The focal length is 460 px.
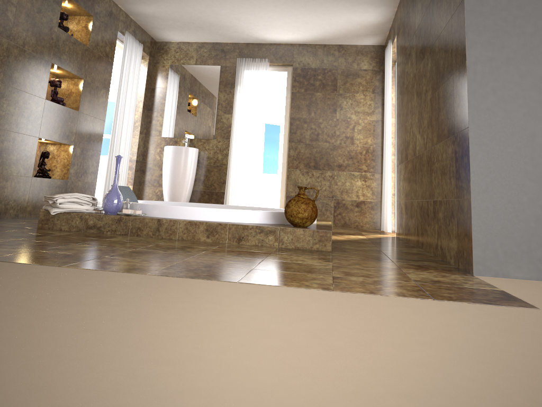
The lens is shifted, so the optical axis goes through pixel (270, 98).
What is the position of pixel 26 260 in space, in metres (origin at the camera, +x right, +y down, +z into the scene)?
(-0.95, 0.63, 1.78)

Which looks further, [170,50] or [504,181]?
[170,50]

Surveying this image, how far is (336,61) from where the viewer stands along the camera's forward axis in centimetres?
645

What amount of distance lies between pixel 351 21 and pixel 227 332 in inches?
196

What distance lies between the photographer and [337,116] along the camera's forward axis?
6.27 meters

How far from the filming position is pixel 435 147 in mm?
3063

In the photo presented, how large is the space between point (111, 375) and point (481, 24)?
92.5 inches

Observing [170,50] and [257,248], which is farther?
[170,50]

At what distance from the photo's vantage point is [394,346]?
0.99 meters

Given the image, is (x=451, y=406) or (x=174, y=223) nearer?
(x=451, y=406)

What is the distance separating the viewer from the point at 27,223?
11.5 feet

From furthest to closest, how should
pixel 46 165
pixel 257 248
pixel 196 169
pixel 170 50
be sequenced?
pixel 170 50
pixel 196 169
pixel 46 165
pixel 257 248

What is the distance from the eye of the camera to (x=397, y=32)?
200 inches

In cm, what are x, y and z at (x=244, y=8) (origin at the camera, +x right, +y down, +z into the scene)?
(-31, -107, 548)

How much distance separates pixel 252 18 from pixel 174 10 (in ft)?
3.17

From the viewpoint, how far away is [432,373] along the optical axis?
2.75 feet

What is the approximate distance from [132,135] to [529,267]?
4.95 metres

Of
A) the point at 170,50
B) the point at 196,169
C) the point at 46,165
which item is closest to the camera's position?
the point at 46,165

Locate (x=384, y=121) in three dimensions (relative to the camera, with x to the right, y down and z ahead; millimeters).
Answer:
(1411, 285, 5684)

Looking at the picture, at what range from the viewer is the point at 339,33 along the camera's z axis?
6068 mm

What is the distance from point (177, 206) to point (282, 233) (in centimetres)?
77

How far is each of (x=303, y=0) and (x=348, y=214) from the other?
2808 mm

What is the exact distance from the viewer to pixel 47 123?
14.1 ft
